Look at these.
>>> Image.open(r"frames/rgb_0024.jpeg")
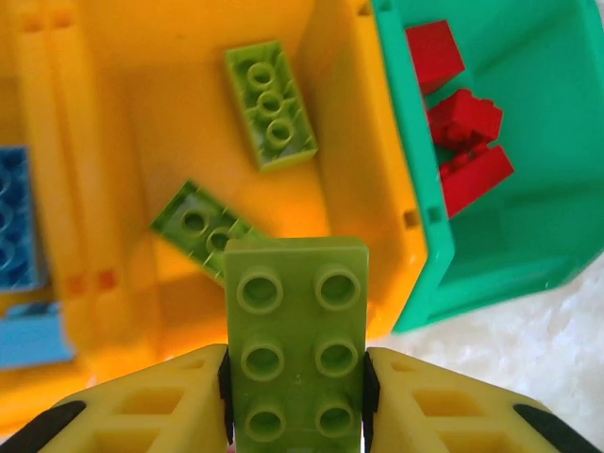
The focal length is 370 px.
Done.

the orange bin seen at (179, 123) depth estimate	20.4 cm
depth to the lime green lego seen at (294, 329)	8.3 cm
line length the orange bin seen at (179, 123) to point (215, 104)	2.3 cm
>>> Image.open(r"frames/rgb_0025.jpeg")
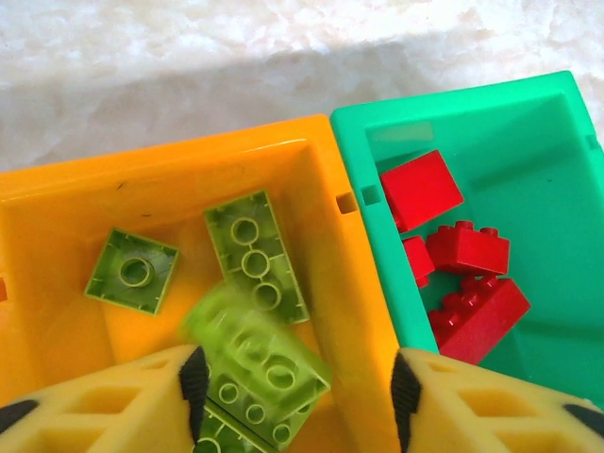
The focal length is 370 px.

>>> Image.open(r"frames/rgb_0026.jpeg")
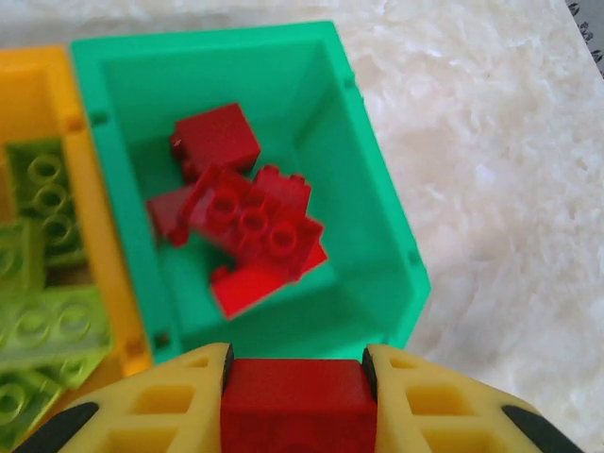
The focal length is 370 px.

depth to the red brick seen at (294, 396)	6.7 cm
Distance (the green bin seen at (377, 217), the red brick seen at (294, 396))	12.9 cm
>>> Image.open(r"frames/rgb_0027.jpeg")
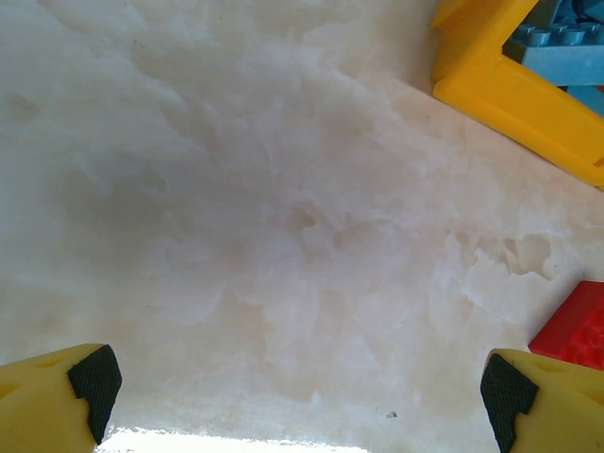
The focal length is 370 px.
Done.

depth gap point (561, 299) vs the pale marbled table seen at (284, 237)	6.0 cm
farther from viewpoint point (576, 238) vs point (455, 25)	point (576, 238)
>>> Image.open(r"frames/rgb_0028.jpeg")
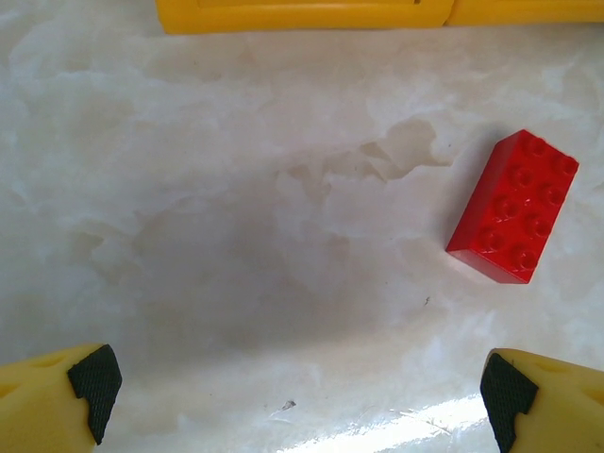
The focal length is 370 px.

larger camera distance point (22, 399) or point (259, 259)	point (259, 259)
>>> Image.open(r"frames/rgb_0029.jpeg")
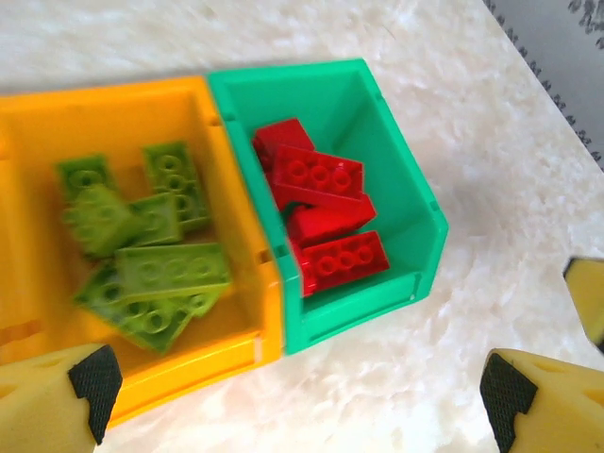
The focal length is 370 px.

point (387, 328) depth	29.4 cm
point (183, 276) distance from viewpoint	23.0 cm
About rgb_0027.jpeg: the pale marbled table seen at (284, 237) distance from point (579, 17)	20.2 cm
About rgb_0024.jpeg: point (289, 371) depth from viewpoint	8.4 cm
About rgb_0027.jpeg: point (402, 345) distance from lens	19.2 cm
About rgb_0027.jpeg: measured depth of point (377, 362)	18.7 cm
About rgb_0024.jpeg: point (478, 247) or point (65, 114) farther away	point (478, 247)
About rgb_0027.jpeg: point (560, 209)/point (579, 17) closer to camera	point (579, 17)
